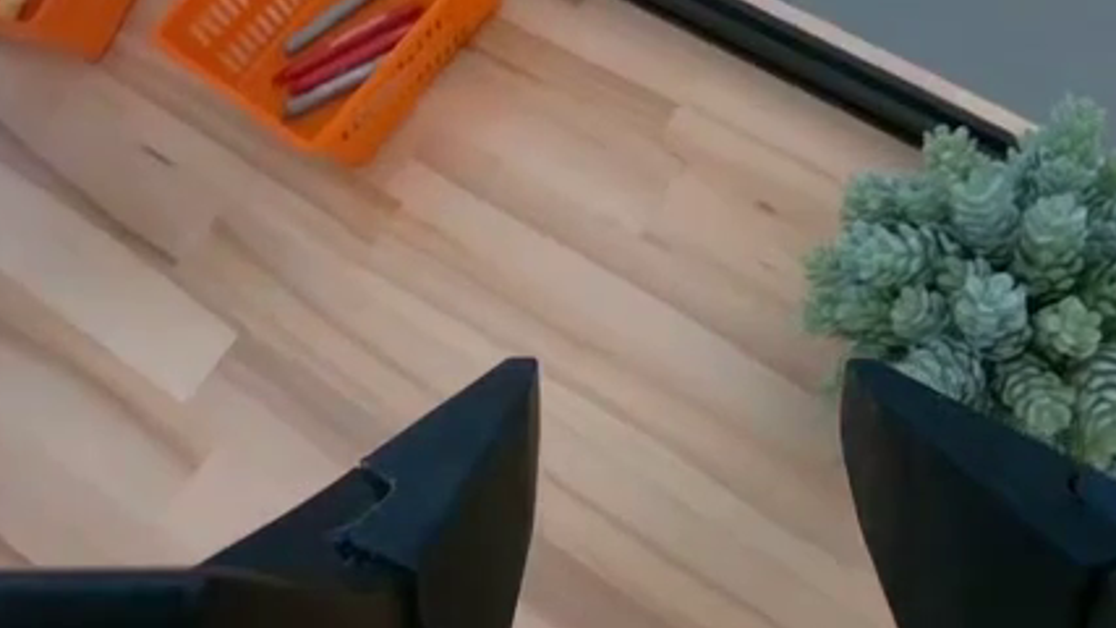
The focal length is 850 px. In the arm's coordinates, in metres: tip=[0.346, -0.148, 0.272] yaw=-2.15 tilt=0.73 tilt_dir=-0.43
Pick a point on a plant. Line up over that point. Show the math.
Plant: at (1033, 304)
Spot straight below the gripper: (726, 510)
Offset right in the image ≈ 0.098 m
Offset up in the image ≈ 0.053 m
Image right, in the arm's axes = (cos(yaw), sin(yaw)) = (cos(-2.15), sin(-2.15)) = (-0.547, -0.837)
Image up, in the arm's axes = (-sin(yaw), cos(yaw)) = (0.837, -0.547)
Move = offset right × image right + offset up × image up = 0.098 × (-0.547, -0.837) + 0.053 × (0.837, -0.547) = (-0.009, -0.111) m
New position = tip + move = (0.346, -0.148) + (-0.009, -0.111) = (0.337, -0.259) m
Length of the move = √((-0.009)² + (-0.111)²) = 0.111 m
Lined up already (within 0.02 m)? 0.111 ≥ 0.02, so no
